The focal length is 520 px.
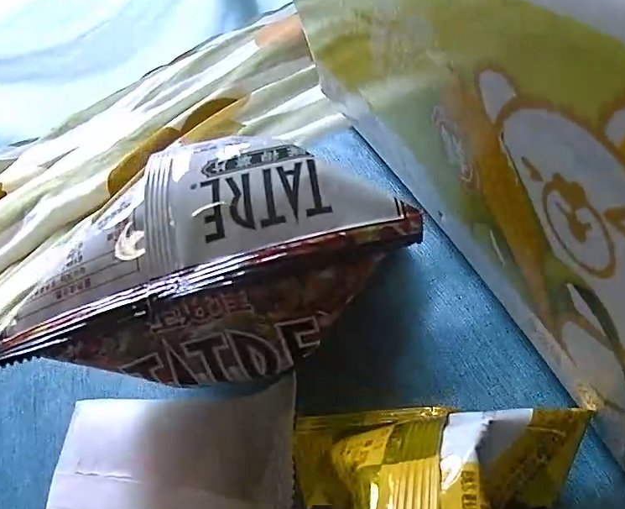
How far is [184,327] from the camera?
13.1 cm

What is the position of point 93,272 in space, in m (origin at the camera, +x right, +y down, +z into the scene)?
(-0.059, 0.002, 0.130)

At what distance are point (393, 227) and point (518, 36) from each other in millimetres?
56

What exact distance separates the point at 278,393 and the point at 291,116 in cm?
59.6

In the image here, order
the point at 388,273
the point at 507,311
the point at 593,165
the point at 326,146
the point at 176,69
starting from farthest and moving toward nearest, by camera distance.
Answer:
the point at 176,69, the point at 326,146, the point at 388,273, the point at 507,311, the point at 593,165

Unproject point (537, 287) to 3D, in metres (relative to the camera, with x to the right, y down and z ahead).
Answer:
(0.057, 0.007, 0.122)

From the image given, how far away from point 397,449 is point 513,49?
82 mm

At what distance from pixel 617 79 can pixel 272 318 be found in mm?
99

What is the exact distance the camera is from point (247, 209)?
0.421 feet

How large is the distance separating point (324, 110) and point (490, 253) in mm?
567

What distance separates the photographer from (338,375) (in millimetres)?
177

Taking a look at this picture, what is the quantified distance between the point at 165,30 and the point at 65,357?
4.683 ft

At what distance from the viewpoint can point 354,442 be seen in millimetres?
110

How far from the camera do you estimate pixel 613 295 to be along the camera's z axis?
0.09 meters

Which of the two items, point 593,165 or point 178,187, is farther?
point 178,187

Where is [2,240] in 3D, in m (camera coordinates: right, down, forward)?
(-0.561, -0.063, 0.812)

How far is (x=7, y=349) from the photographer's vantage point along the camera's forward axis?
0.404ft

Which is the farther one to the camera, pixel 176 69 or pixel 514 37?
pixel 176 69

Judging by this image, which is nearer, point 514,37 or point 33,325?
point 514,37

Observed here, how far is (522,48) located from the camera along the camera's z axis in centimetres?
7.8

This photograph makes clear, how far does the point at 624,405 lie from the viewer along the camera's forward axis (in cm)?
9.7

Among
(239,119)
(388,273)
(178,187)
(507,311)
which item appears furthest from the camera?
(239,119)

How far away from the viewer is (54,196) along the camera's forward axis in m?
0.83
